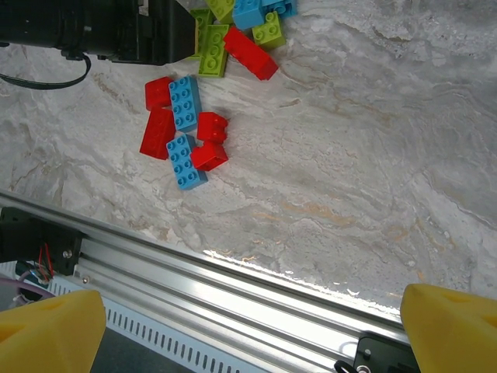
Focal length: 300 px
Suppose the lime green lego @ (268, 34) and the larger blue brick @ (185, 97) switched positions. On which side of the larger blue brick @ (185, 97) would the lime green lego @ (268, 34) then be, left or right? left
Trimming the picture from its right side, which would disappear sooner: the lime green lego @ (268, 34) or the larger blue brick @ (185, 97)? the lime green lego
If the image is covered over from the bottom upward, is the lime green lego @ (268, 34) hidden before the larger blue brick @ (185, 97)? no
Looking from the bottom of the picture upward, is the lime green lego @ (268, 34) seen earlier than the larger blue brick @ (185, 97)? no
